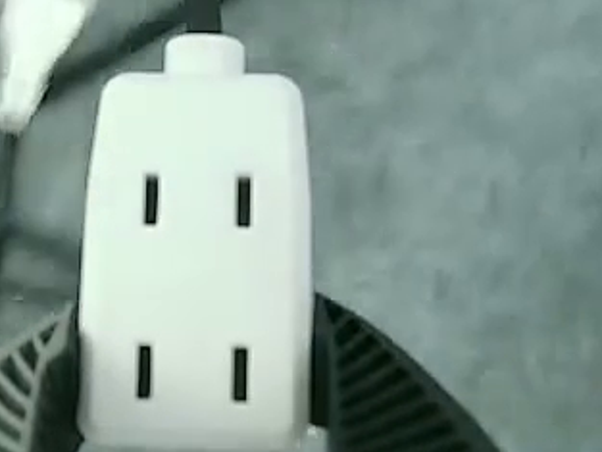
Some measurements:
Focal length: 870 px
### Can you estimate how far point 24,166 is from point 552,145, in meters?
~0.155m

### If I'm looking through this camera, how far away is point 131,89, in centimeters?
~11.7cm

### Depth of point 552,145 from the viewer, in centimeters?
~26.8cm

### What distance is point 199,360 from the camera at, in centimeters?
~11.3cm

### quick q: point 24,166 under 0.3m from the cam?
Yes

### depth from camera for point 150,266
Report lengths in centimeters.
~11.4cm

